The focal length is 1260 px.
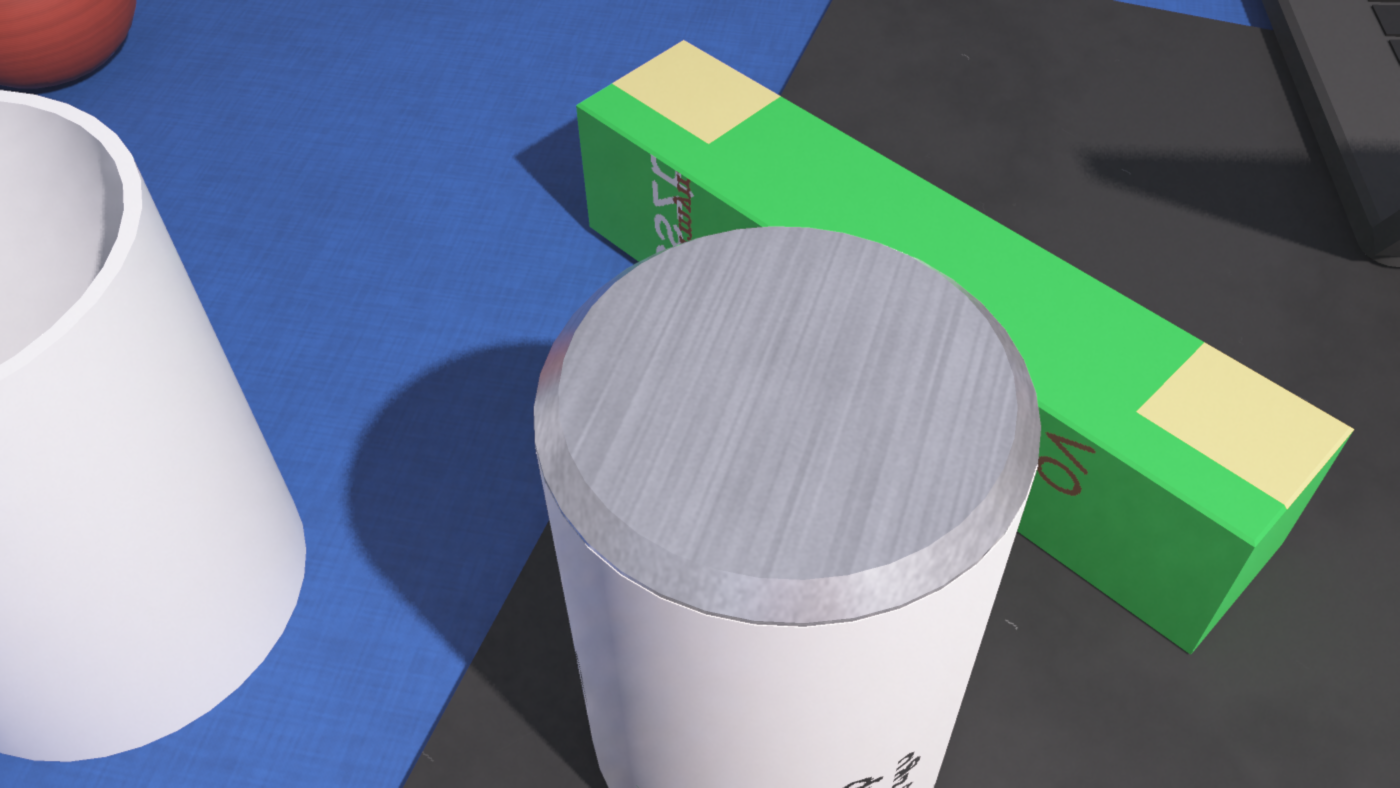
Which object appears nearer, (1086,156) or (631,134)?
(631,134)

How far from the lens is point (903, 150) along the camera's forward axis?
383 mm

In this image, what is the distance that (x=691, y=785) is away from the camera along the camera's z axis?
0.689 ft

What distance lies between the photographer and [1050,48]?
41.5 cm

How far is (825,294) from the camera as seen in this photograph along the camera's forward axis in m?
0.193

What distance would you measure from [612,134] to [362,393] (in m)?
0.094

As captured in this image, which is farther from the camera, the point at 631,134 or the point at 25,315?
the point at 631,134

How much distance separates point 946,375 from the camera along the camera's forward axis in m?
0.182

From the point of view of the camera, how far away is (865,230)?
0.296m

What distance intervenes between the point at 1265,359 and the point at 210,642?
0.869ft

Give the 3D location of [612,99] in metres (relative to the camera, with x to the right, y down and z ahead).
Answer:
(-0.023, -0.077, 0.330)

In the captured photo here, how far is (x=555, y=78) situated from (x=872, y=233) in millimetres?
162

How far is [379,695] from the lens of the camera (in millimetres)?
274

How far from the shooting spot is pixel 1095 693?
269mm

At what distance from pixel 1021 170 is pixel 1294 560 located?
0.469 feet

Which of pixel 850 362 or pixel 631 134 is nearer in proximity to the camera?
pixel 850 362

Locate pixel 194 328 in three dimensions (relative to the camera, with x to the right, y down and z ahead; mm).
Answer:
(-95, -12, 235)
